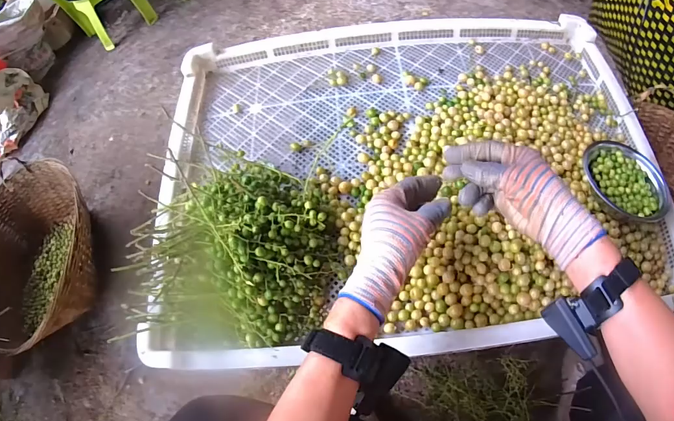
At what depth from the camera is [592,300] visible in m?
0.293

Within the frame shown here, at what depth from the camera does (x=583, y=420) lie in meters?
0.492

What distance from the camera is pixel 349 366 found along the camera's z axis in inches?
11.86

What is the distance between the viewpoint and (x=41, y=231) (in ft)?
3.206

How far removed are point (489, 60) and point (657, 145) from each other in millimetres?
516

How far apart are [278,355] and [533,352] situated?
0.541 meters

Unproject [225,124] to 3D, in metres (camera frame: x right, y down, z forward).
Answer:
(-0.200, -0.158, 0.686)

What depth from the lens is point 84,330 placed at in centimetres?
84.6

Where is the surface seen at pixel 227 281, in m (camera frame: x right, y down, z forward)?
(-0.126, 0.080, 0.443)

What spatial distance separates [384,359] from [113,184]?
3.389 feet

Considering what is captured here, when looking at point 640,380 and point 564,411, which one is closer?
point 640,380

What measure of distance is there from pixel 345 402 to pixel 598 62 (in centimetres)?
74.7

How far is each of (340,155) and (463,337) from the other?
13.10 inches

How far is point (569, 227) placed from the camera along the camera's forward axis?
1.023ft

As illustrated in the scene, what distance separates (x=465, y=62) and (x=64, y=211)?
114.6 cm

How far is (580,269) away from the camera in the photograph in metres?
0.307

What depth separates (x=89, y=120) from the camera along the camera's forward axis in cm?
125.6

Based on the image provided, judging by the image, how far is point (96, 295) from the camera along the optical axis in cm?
87.6

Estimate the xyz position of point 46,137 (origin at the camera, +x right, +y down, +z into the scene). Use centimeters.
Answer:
(-115.4, -33.0, 126.5)
